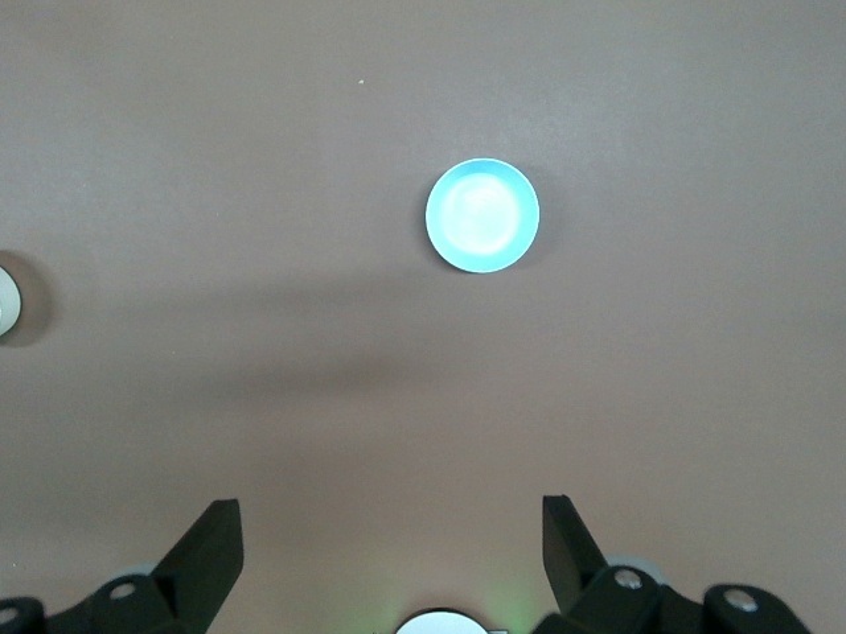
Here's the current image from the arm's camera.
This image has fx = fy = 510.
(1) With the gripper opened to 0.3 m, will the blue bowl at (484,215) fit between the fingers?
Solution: Yep.
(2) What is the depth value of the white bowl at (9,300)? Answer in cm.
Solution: 60.8 cm.
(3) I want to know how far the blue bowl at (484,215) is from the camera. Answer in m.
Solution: 0.584 m.
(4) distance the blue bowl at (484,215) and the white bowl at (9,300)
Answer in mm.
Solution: 575 mm.
